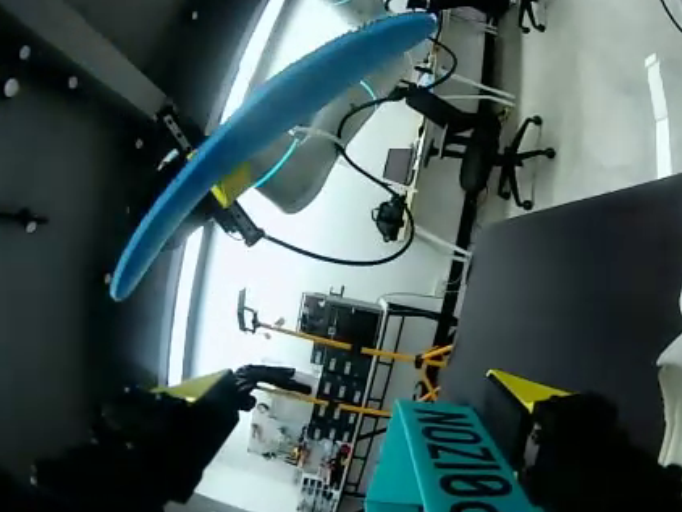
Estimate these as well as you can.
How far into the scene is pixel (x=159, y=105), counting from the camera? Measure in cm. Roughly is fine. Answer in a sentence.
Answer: Seen from the camera, pixel (x=159, y=105) lies at a depth of 261 centimeters.
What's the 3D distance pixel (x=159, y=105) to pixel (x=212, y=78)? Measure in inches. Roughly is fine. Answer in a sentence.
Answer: The distance separating pixel (x=159, y=105) and pixel (x=212, y=78) is roughly 30 inches.
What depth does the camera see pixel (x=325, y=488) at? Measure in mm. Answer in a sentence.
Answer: The depth of pixel (x=325, y=488) is 3025 millimeters.
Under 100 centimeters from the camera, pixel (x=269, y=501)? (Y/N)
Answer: N
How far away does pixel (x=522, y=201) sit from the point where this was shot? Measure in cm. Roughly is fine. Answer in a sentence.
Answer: In camera coordinates, pixel (x=522, y=201) has a depth of 209 centimeters.
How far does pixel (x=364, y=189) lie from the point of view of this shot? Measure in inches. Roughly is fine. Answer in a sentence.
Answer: Along the camera's viewing axis, pixel (x=364, y=189) is 125 inches out.
